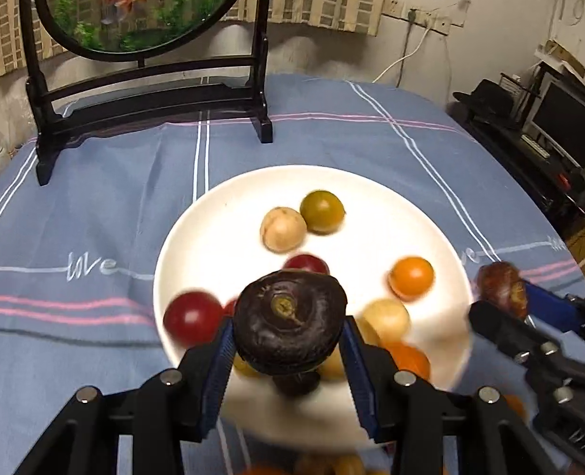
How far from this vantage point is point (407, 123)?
464 millimetres

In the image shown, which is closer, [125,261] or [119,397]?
[119,397]

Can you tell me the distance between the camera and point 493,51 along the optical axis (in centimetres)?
92.9

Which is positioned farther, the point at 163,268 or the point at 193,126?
the point at 193,126

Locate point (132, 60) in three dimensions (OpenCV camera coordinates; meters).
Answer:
(-0.216, -0.246, 0.302)

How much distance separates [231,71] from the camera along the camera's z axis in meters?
0.912

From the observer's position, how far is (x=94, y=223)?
0.249 meters

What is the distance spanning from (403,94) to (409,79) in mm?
630

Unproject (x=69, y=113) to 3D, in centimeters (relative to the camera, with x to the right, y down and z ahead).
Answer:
(-33.8, -19.3, 31.9)

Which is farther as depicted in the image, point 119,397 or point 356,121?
point 356,121

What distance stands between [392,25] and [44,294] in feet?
4.161

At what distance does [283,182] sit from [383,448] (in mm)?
251

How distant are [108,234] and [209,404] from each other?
0.780 ft

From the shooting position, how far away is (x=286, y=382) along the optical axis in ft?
0.542

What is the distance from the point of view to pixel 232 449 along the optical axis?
0.488 feet

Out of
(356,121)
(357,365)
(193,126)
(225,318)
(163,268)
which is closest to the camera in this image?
(357,365)

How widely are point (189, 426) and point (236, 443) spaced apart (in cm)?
12.5

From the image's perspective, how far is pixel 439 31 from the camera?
2.918 ft

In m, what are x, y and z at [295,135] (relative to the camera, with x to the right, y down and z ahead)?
(0.005, -0.147, 0.403)

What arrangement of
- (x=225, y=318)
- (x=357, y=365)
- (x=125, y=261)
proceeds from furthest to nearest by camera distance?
(x=125, y=261)
(x=225, y=318)
(x=357, y=365)

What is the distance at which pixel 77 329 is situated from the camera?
0.181 meters

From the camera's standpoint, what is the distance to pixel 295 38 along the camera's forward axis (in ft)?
2.872

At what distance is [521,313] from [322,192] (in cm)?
19.0
